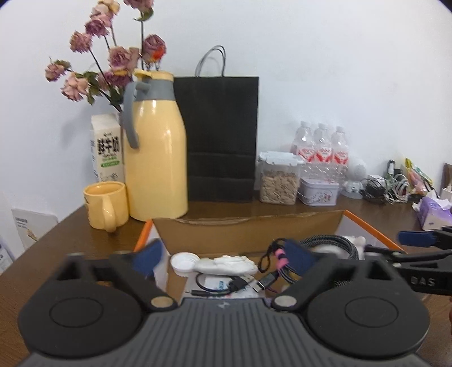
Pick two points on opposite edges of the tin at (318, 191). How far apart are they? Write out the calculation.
Real size: about 7.3 cm
Endpoints: (316, 206), (320, 179)
Apparent size = sqrt((320 - 316)^2 + (206 - 179)^2) = 27 px
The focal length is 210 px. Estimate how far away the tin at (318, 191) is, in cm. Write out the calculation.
Distance from the camera = focal length * real size / apparent size = 210 * 7.3 / 27 = 56.8 cm
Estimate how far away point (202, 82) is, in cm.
48.5
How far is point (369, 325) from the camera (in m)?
0.040
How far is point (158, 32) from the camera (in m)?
0.514
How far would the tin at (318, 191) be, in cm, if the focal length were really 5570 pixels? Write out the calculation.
Distance from the camera = focal length * real size / apparent size = 5570 * 7.3 / 27 = 1506.0 cm
